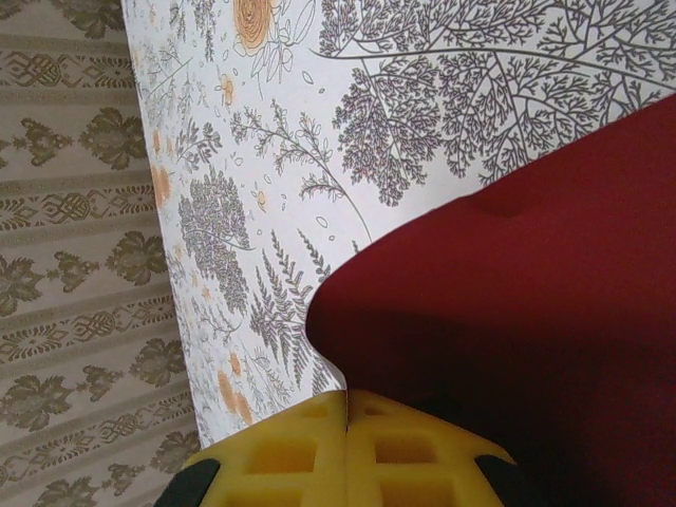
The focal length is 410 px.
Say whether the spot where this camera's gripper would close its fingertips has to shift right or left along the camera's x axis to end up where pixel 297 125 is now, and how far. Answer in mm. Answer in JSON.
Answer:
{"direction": "left", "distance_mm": 21}

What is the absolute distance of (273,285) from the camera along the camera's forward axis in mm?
239

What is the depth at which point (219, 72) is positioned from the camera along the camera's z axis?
0.24 metres

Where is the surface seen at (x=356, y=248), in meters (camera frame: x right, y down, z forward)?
(0.006, -0.002, 0.165)

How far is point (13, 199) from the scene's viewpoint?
42.5 centimetres

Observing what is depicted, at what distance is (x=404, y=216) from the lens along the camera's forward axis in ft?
0.46

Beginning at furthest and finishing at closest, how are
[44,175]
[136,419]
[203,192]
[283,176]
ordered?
[136,419] → [44,175] → [203,192] → [283,176]

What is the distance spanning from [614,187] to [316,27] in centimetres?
12.3

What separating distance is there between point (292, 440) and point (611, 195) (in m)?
0.08

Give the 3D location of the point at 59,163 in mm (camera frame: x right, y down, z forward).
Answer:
(-306, -98, 443)

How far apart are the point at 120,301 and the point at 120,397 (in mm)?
126

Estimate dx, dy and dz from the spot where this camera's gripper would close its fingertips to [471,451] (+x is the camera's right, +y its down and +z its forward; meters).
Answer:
(0.019, -0.005, -0.030)

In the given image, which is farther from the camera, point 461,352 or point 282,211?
point 282,211

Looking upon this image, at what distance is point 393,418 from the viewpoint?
75mm

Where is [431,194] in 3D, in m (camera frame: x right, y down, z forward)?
(0.028, -0.018, 0.128)

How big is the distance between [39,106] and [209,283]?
28.6 cm

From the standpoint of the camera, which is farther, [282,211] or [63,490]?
[63,490]

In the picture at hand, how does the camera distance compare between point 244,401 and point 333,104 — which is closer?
point 333,104

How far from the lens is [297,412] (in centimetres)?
7.8

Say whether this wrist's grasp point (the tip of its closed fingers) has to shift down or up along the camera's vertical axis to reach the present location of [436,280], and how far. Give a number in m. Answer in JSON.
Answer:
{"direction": "up", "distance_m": 0.028}

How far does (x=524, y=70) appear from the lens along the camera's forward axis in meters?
0.10

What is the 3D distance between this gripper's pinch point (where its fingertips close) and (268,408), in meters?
0.21

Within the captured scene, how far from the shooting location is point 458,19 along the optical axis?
0.11 meters

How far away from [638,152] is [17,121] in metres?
0.53

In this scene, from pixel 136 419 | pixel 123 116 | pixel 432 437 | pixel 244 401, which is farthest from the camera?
pixel 136 419

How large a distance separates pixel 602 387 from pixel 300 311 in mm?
150

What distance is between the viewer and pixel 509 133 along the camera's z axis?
10.3 centimetres
